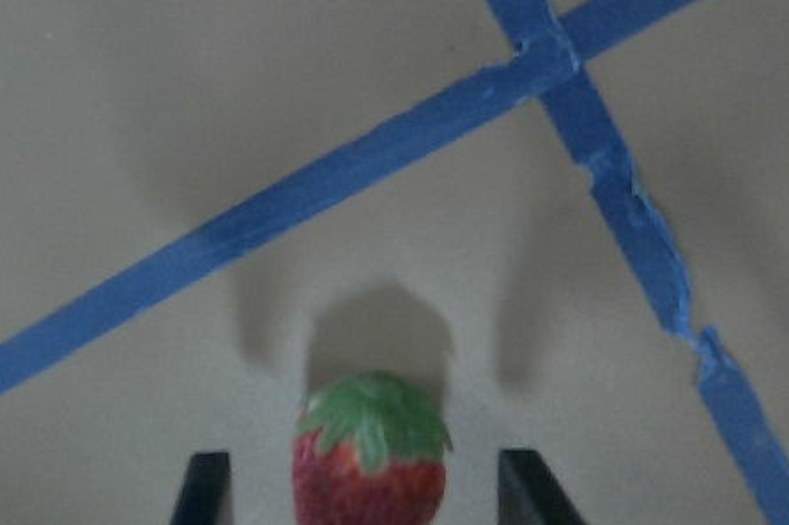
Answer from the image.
In the end effector's frame, what is the left/right and up/down move toward the strawberry near (372, 435)?
=> Right by 0.1 centimeters, up by 1.3 centimeters
